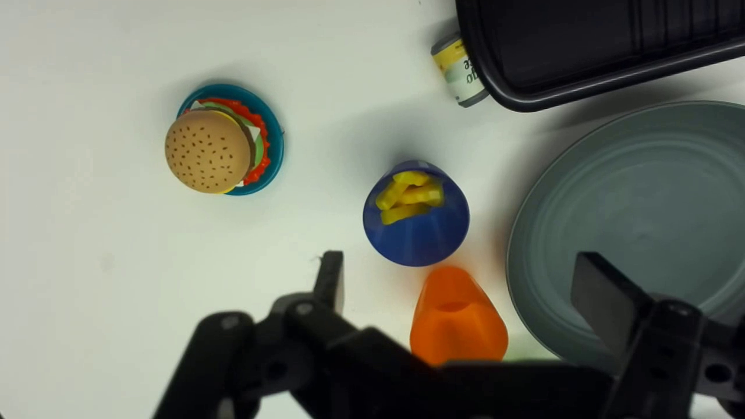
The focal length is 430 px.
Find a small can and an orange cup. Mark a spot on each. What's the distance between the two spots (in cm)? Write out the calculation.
Small can: at (460, 70), depth ≈ 32.3 cm
Orange cup: at (456, 320), depth ≈ 41.8 cm
Gap across the image ≈ 21.5 cm
Depth gap = 41.8 − 32.3 = 9.5 cm
Straight-line distance = √(gap across the image² + depth gap²) = √(21.5² + 9.5²) = 23.5 cm
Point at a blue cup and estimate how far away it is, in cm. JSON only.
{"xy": [422, 239], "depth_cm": 35.6}
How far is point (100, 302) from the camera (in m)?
0.47
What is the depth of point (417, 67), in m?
0.35
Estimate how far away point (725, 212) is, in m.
0.37
